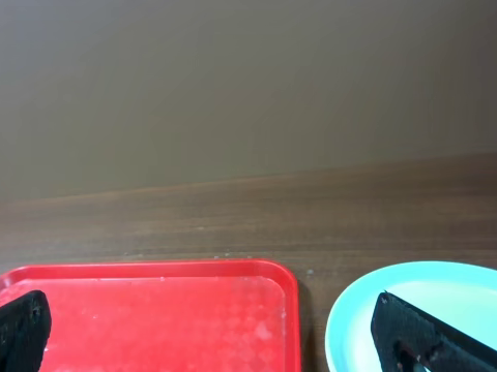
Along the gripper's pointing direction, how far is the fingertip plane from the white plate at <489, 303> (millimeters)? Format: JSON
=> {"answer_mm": 143}
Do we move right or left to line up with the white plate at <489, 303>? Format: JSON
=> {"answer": "right"}
